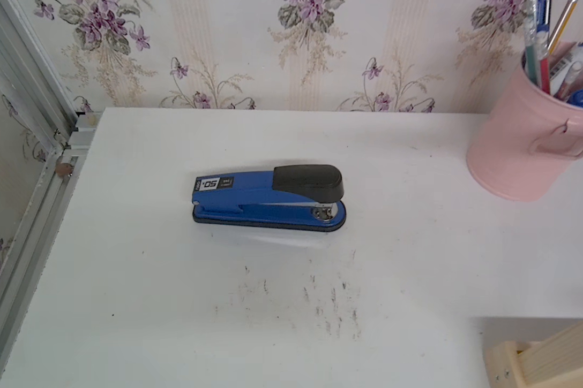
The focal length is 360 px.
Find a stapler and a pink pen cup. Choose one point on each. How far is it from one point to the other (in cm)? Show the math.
Stapler: pixel (291, 195), depth ≈ 33.4 cm
Pink pen cup: pixel (538, 133), depth ≈ 31.9 cm
Gap in the image plane ≈ 22.4 cm
Depth gap = 33.4 − 31.9 = 1.5 cm
Total distance = √(gap in the image plane² + depth gap²) = √(22.4² + 1.5²) = 22.5 cm
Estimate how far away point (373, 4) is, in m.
0.364
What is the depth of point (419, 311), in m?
0.323
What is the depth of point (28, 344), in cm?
31.0
